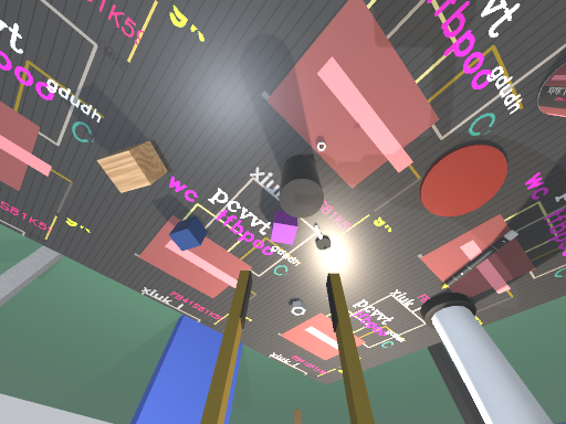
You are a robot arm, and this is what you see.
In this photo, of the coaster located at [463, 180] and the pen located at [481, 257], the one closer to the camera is the coaster.
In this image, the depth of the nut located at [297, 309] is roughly 17 inches.
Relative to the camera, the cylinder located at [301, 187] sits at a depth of 9 inches.
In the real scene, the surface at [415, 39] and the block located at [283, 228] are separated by 10 inches, point to point.
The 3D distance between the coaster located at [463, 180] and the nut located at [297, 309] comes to 14 inches.
